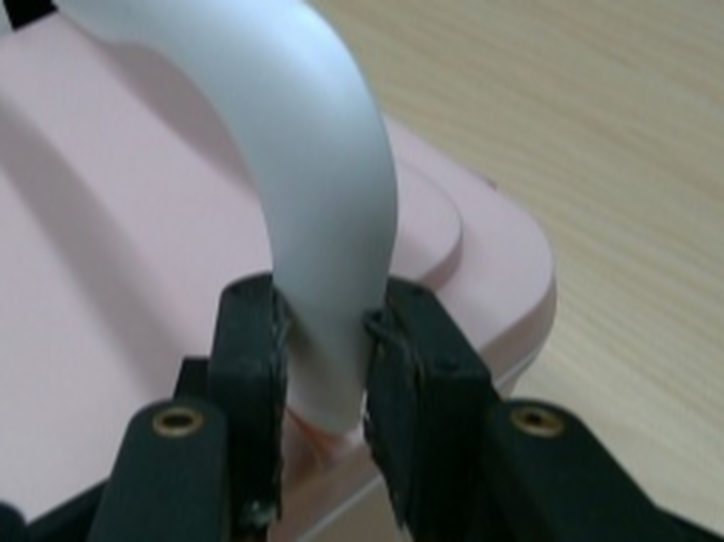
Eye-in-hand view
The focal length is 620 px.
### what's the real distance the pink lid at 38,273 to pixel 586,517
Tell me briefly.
approx 142 millimeters

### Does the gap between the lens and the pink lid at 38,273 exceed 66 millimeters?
yes

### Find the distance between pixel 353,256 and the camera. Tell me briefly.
Somewhere near 89 millimeters.

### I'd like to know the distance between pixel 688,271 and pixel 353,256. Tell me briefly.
Just about 297 millimeters.

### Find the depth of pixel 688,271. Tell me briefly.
It's about 337 millimeters away.

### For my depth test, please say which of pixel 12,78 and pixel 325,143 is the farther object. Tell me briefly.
It would be pixel 12,78.

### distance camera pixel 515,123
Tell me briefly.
409 millimeters from the camera.

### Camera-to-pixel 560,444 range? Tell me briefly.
It's 70 millimeters away.

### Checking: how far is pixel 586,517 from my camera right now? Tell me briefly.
It's 59 millimeters away.

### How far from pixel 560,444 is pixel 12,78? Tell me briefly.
My estimate is 212 millimeters.

